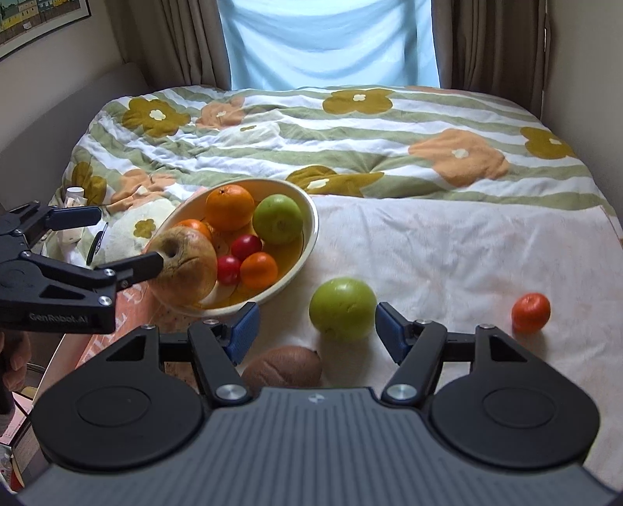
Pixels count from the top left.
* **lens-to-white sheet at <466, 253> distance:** 27.7 centimetres
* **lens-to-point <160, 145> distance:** 98.4 centimetres
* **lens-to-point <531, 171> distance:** 62.0 centimetres
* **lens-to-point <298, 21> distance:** 118.3 centimetres
